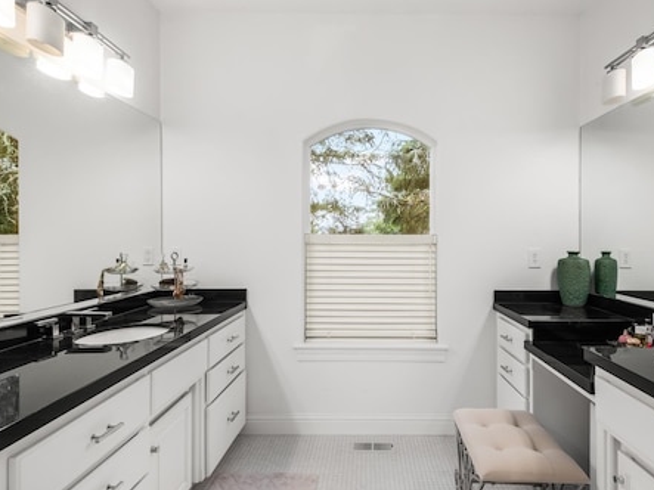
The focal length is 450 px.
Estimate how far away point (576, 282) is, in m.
2.805
